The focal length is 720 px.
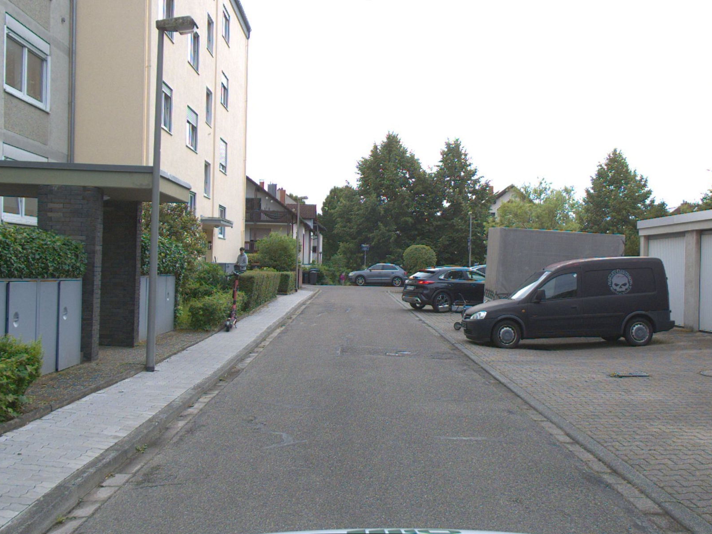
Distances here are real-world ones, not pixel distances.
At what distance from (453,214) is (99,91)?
40192 mm

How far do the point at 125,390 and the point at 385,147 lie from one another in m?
49.3

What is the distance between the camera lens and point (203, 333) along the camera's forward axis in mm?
14347

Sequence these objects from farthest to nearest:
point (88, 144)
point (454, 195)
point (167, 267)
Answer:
point (454, 195)
point (88, 144)
point (167, 267)

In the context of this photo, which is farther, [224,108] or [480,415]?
[224,108]

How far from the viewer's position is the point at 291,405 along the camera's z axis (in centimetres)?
777

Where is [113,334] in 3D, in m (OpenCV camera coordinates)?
(-3.91, 1.04, 11.67)

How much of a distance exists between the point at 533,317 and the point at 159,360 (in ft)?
25.2

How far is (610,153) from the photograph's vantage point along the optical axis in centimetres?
5732

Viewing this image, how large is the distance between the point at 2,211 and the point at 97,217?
7615 millimetres

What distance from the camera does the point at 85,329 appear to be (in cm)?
972

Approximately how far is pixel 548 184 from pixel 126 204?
3343 centimetres

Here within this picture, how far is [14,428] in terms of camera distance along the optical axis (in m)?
5.92

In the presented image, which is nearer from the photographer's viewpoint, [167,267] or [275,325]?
[167,267]

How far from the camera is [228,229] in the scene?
110 feet

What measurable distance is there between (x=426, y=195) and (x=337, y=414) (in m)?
49.1

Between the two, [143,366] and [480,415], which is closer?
[480,415]

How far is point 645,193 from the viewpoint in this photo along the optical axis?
55198 mm

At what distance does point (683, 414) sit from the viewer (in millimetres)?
7466

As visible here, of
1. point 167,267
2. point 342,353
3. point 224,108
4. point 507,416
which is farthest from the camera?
point 224,108

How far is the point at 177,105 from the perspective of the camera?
23.3 m

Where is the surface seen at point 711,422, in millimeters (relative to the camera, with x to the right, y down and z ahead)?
(3545, 1475, 7118)

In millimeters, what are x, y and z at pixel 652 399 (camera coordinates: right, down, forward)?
(3398, 1450, 8194)
